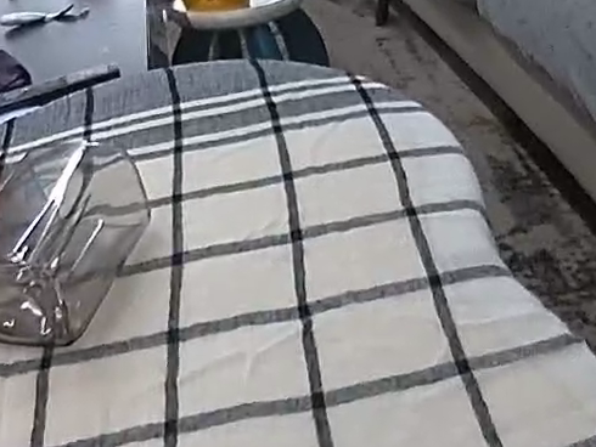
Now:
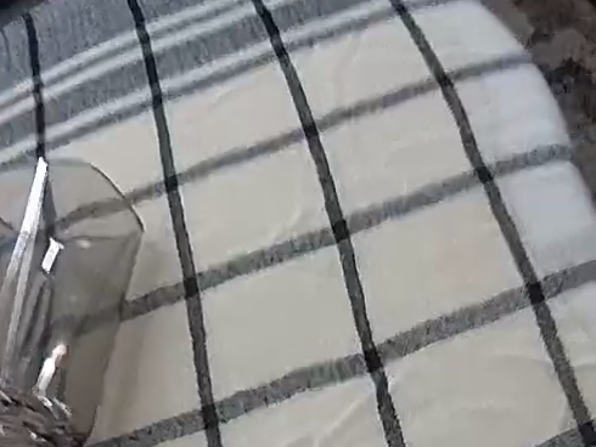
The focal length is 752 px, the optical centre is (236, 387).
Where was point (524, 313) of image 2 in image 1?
[424, 292]
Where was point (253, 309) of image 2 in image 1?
[220, 276]
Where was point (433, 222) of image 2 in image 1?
[365, 235]
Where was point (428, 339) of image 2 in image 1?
[348, 302]
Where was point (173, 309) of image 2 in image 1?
[160, 271]
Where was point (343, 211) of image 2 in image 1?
[300, 225]
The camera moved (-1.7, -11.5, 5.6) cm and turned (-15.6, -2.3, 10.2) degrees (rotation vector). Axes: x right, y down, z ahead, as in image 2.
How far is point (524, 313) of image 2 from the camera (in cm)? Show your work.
Match in image 1: (424, 292)
Lens distortion: too large to triangulate
Depth: about 23.4 cm
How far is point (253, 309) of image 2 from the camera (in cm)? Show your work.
Match in image 1: (220, 276)
Lens distortion: small
Without the rotation = (220, 276) rotated by (15.6, 2.3, -10.2) degrees = (210, 56)
Parallax in y = 56 - 309 = -253 px
Pixels from centre = 56 - 387 = -331 px
Depth = (focal length * move down - pixels from centre * move ahead) / parallax = (752 * (-11.5) - (-331) * 5.6) / (-253) = (-8648 - (-1853.6)) / (-253) = -6794.4 / (-253) = 26.9 cm
